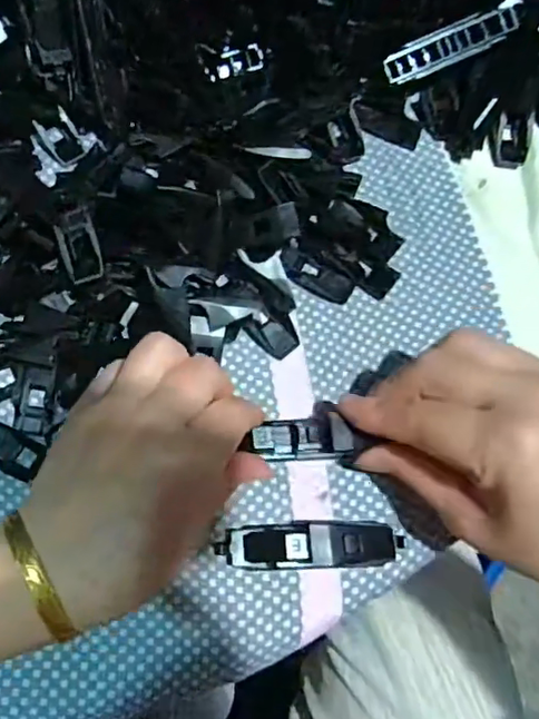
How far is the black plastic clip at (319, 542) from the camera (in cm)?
27.5
